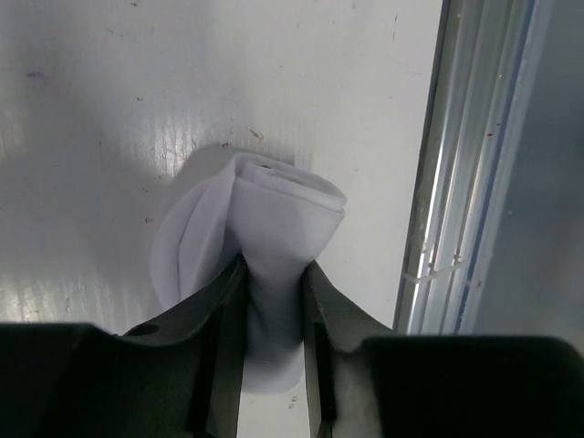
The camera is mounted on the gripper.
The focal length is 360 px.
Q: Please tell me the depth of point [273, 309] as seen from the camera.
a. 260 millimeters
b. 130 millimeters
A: b.
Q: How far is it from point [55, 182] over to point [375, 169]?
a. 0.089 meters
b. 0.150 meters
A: b.
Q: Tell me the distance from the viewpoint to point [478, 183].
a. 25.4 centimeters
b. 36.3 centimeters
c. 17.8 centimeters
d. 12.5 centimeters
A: a.
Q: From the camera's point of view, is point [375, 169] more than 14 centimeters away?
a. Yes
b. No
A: a.
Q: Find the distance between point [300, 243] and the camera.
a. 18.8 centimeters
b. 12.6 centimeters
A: b.
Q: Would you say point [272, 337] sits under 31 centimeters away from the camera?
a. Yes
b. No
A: a.
